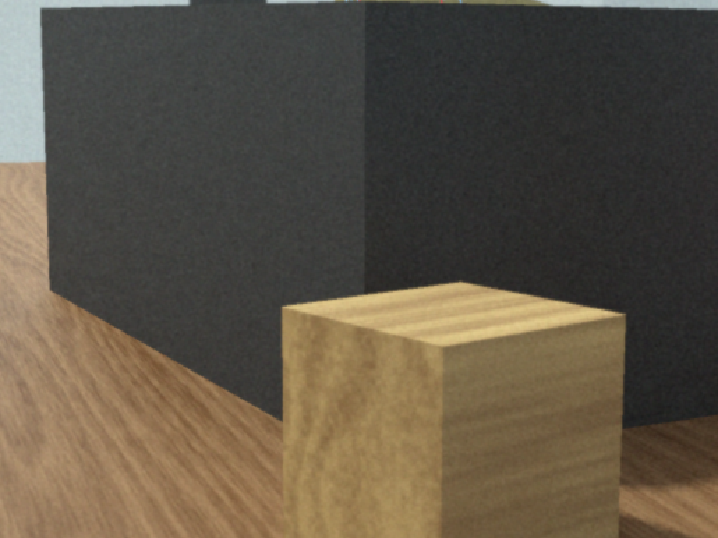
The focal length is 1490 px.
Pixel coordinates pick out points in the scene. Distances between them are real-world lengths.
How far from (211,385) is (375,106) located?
14.0 centimetres

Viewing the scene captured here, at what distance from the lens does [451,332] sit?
0.986 ft

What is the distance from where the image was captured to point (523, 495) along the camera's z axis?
306 millimetres

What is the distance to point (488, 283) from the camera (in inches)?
15.70

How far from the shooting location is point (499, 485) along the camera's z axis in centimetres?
30.2

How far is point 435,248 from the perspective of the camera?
15.35 inches

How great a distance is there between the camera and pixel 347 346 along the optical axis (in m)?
0.31

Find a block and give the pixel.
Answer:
(452, 435)

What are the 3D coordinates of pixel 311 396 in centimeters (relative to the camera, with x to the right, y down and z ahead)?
(-1.0, 2.8, 32.2)

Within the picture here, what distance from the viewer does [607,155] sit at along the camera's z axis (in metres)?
0.41

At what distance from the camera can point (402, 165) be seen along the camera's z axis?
382 millimetres

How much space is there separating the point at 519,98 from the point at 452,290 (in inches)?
2.81

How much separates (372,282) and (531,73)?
7.1 cm

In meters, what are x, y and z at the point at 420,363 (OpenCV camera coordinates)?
(0.012, 0.019, 0.293)
